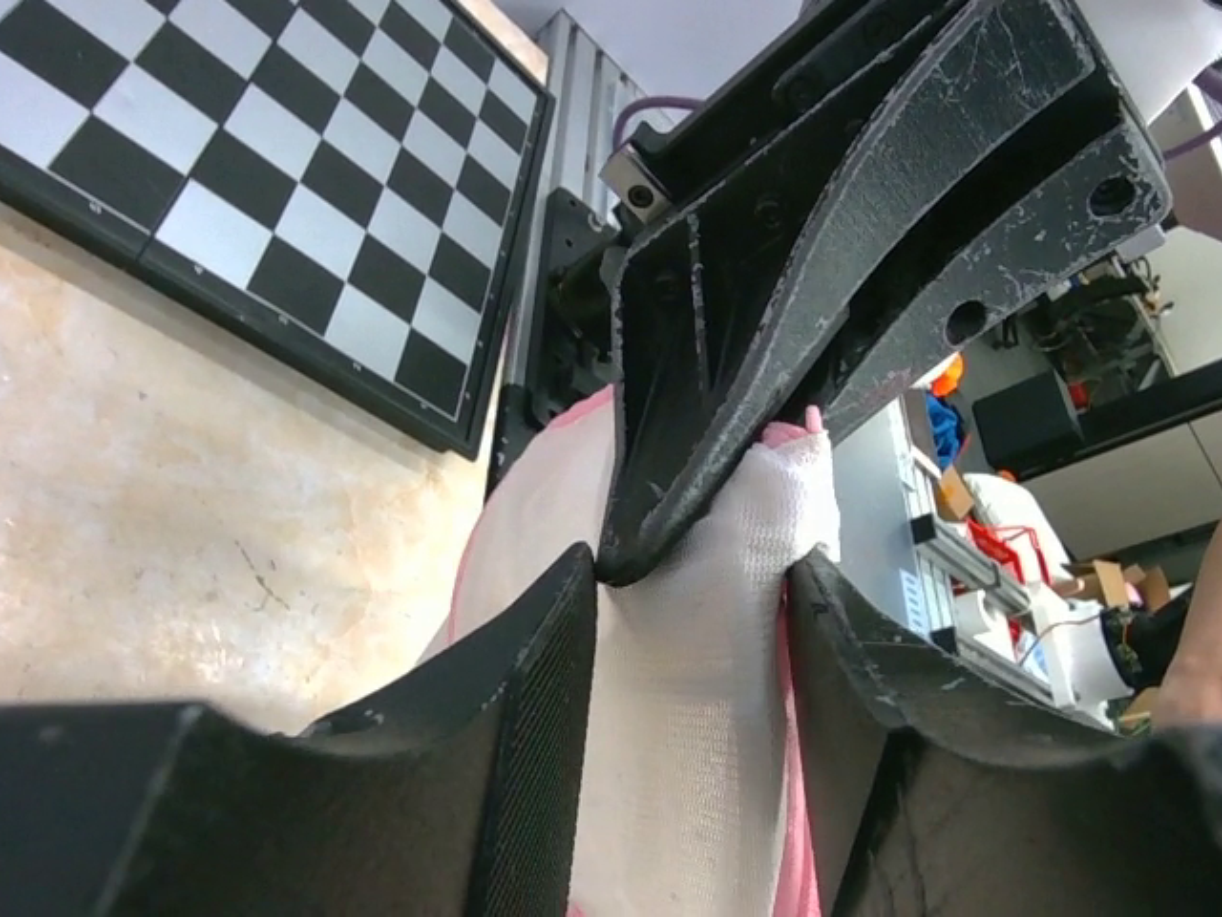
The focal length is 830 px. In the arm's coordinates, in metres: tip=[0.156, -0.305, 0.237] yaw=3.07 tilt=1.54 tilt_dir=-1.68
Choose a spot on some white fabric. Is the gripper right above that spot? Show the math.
White fabric: at (678, 835)
Going straight down, the gripper lands at: (192, 794)
Gap right in the picture ≈ 0.019 m
Gap up in the picture ≈ -0.040 m
Picture right, in the arm's axes = (cos(yaw), sin(yaw)) = (cos(3.07), sin(3.07)) = (-0.997, 0.072)
Picture up, in the arm's axes = (-sin(yaw), cos(yaw)) = (-0.072, -0.997)
Move = gap right · picture right + gap up · picture up = 0.019 · (-0.997, 0.072) + (-0.040) · (-0.072, -0.997) = (-0.016, 0.041) m
New position = tip + move = (0.156, -0.305) + (-0.016, 0.041) = (0.140, -0.264) m
Distance to move = √((-0.016)² + 0.041²) = 0.044 m
Lined up (within 0.02 m)? 0.044 ≥ 0.02, so no
